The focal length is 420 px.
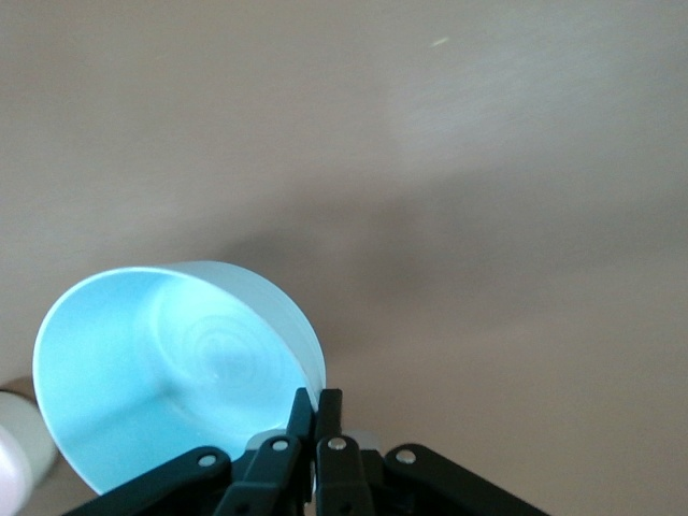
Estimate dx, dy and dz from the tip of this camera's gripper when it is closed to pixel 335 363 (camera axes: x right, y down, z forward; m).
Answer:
(0.002, 0.024, 0.169)

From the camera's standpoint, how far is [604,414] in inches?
12.23

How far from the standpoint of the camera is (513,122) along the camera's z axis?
27.4 cm

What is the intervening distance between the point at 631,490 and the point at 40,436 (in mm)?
506

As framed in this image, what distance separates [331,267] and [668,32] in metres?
0.259

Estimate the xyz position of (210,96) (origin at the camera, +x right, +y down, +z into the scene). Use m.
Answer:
(-0.099, -0.118, 0.299)

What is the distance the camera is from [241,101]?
296 millimetres

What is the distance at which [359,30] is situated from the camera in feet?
0.900

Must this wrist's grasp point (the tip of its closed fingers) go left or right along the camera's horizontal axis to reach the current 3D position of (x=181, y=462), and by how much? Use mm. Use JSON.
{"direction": "left", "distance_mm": 33}

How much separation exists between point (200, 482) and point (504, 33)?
29.0 cm

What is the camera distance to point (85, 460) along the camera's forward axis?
0.158 meters

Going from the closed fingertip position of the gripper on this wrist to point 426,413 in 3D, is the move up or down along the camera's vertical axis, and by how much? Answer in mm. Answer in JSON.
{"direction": "down", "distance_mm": 63}

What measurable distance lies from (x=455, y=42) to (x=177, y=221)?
23.8 centimetres

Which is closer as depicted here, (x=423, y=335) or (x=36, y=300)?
(x=423, y=335)

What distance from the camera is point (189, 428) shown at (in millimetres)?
189

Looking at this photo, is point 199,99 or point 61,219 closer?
point 199,99

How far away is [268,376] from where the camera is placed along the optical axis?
0.611 feet

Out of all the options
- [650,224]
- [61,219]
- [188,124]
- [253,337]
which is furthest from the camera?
[61,219]

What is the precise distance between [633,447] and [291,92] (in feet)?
1.200

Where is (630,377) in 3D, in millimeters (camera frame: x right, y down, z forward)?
(207, 86, 301)

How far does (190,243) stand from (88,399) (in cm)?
17.9

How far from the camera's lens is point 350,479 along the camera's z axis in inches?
3.76

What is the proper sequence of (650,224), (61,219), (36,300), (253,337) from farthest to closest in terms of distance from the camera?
1. (36,300)
2. (61,219)
3. (650,224)
4. (253,337)

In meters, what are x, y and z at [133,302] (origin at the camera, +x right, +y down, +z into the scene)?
(-0.088, 0.018, 0.170)

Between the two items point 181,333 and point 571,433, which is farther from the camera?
point 571,433

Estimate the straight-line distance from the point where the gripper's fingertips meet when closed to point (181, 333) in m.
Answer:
0.071

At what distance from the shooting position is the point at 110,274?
0.466 feet
